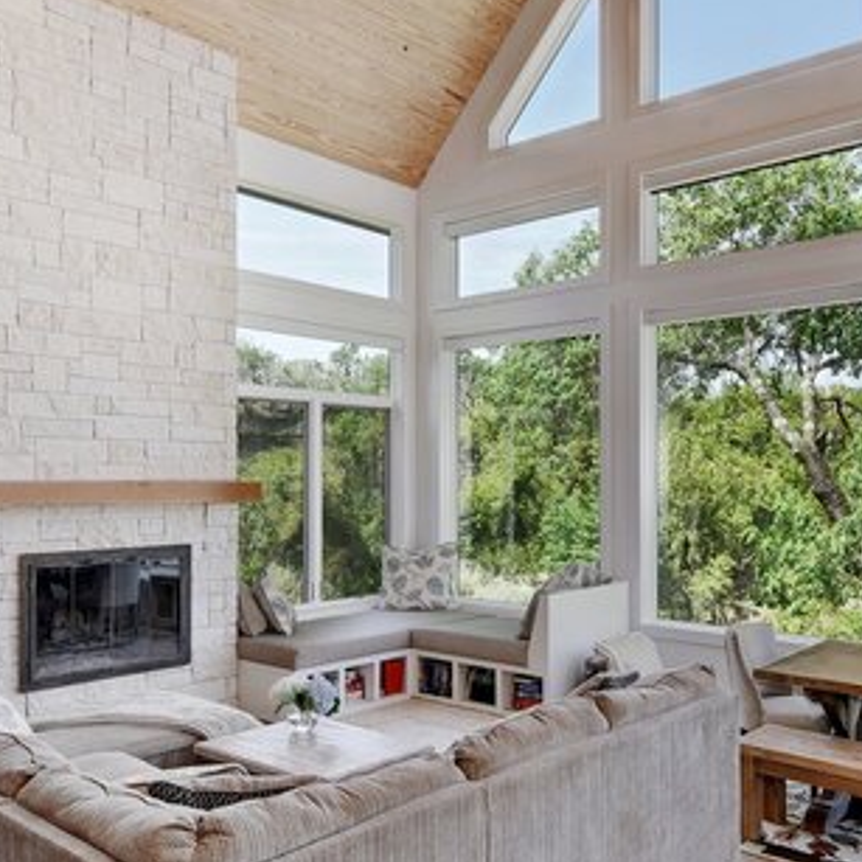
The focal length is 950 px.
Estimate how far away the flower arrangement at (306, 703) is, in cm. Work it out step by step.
Edge pixels: (269, 697), (342, 697)
Real size ≈ 30.9 cm
Apparent size = 342 − 269 = 73 px
Distance from the camera = focal length × real size ÷ apparent size = 950 × 30.9 ÷ 73 = 402.1 cm
